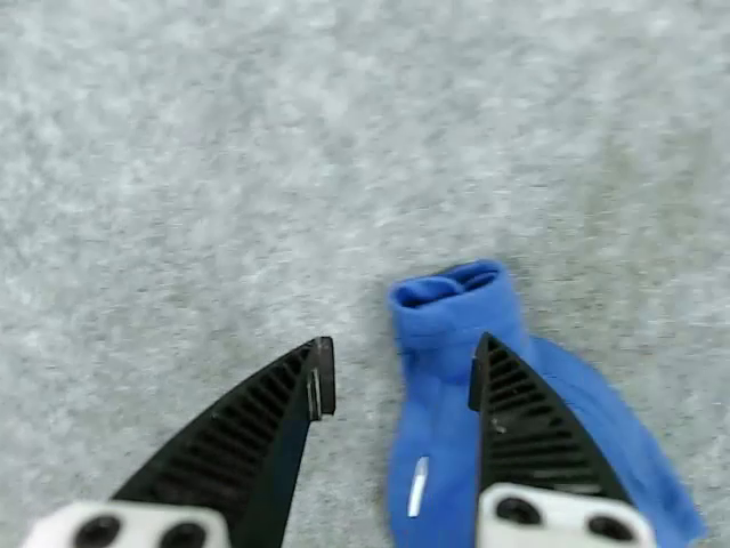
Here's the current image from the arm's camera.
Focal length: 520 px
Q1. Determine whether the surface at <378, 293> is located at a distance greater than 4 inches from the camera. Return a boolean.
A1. True

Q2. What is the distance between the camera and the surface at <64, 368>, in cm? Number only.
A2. 18.6

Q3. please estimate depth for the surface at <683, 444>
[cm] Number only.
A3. 20.6

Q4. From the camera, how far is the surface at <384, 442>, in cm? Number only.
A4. 20.3

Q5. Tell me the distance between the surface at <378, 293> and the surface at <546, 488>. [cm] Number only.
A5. 10.1

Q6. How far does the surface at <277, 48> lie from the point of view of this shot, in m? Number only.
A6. 0.145

